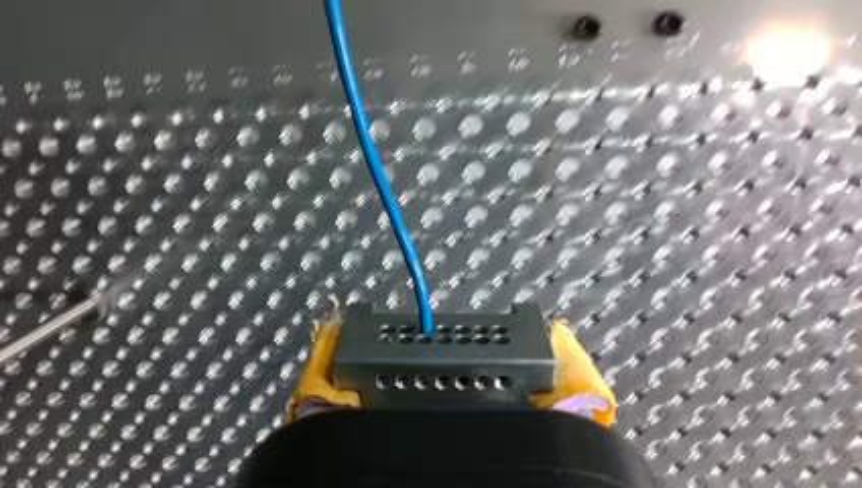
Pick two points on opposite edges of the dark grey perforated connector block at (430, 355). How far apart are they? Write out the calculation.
True size ≈ 4.0 cm
Opposite edges: (336, 355), (551, 355)
Size in pixels = 551 - 336 = 215 px
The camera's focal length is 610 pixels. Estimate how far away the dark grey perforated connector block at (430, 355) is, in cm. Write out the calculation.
Distance = focal length · true size / size in pixels = 610 · 4.0 / 215 = 11.3 cm
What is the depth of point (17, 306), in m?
0.324
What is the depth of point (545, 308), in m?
0.281
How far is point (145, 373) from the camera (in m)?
0.329
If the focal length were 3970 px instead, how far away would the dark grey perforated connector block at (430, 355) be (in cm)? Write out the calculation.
Distance = focal length · true size / size in pixels = 3970 · 4.0 / 215 = 73.9 cm
